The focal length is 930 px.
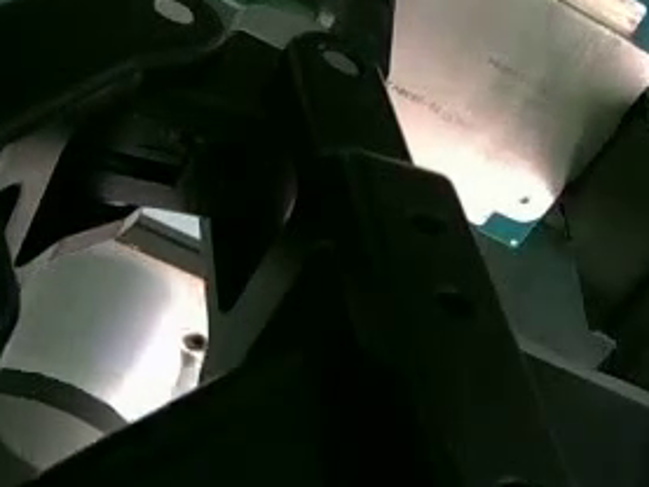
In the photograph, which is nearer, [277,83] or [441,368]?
[441,368]

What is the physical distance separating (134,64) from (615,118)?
8.1cm

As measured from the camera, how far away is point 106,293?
1.475 ft

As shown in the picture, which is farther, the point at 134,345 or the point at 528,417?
the point at 134,345

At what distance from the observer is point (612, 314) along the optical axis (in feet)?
0.427

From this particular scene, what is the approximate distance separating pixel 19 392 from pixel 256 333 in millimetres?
340

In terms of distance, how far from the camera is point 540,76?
140mm

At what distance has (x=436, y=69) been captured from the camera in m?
0.142

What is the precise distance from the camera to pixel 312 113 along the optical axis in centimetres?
9.8

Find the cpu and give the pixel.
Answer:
(516, 83)

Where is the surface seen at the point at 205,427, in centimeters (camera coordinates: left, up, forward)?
(0.8, -1.3, 7.0)

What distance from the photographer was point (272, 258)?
9.8 cm

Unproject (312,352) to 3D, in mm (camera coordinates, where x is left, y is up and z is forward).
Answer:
(1, -9, 79)

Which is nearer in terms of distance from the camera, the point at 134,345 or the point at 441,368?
the point at 441,368

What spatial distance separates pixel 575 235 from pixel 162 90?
76 millimetres

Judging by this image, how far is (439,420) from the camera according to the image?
67mm

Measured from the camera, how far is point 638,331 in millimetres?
123
